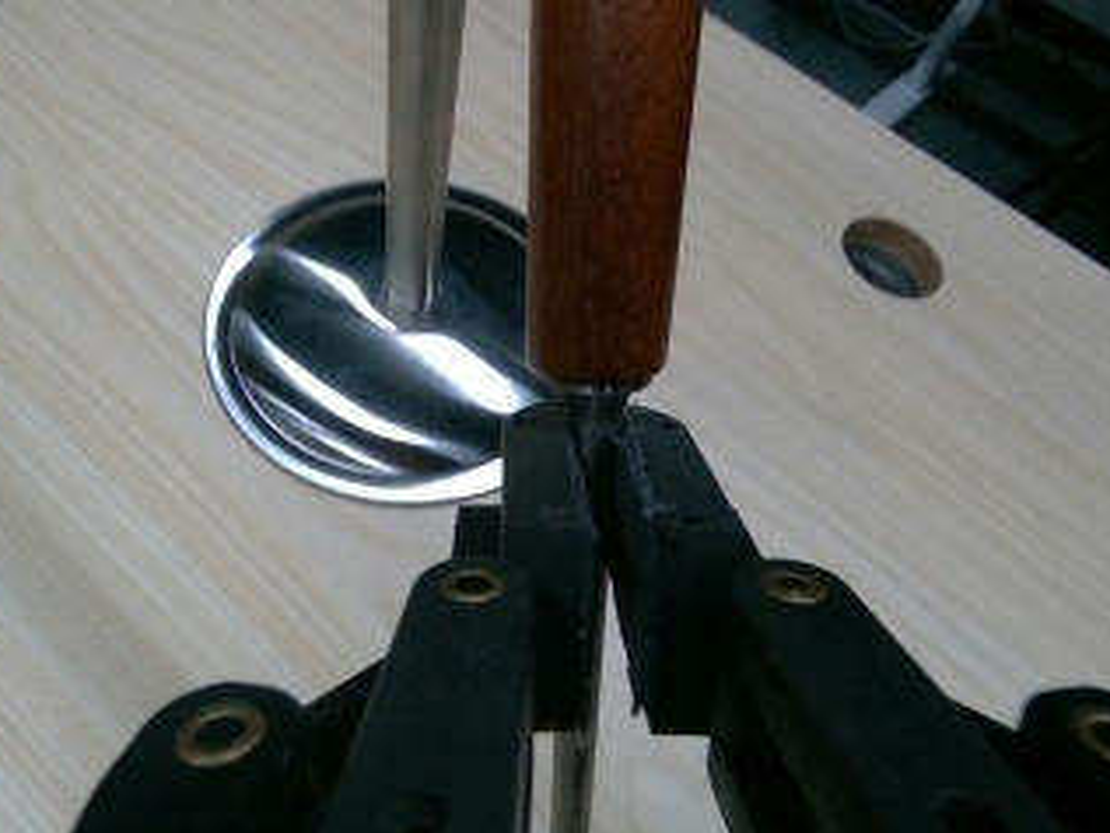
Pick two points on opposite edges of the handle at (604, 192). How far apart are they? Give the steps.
Real size ≈ 1.7 cm
Edge pixels: (529, 190), (679, 194)
Apparent size = sqrt((679 - 529)^2 + (194 - 190)^2) = 150 px
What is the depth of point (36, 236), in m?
0.284
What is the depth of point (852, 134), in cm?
39.4
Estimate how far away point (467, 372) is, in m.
0.279
